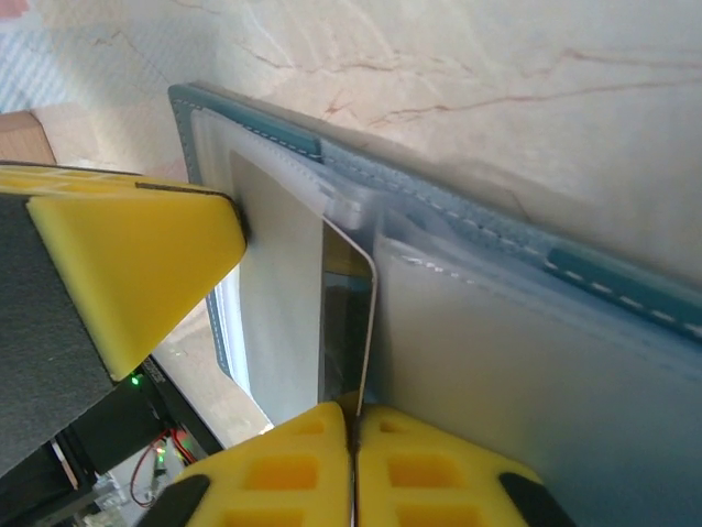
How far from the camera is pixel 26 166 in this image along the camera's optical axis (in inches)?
4.24

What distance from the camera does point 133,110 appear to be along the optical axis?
5.66 inches

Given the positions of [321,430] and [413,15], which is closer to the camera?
[413,15]

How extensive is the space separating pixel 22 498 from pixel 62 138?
0.22m

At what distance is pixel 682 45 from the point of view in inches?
1.51

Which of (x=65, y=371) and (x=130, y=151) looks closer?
(x=65, y=371)

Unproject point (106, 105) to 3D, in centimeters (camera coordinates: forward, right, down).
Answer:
(16.2, -9.3, -6.0)

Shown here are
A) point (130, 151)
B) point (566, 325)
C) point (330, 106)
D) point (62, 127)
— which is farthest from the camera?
point (62, 127)

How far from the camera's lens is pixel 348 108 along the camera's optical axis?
71 mm

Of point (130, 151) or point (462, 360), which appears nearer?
point (462, 360)

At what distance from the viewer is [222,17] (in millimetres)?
86

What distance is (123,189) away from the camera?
86 mm

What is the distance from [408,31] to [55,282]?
6.8 cm

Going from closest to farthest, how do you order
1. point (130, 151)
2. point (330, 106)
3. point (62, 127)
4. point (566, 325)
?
point (566, 325) < point (330, 106) < point (130, 151) < point (62, 127)

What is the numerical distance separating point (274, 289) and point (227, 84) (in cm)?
4.8

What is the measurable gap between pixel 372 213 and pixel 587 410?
4.0 cm

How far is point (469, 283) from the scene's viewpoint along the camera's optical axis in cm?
6.1

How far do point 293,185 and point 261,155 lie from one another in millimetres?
12

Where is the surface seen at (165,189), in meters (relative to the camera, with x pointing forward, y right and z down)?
(0.098, -0.042, -0.017)

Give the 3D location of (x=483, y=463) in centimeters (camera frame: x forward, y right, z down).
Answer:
(6.5, 2.0, 3.0)

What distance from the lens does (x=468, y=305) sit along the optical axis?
0.204ft

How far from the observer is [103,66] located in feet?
0.48
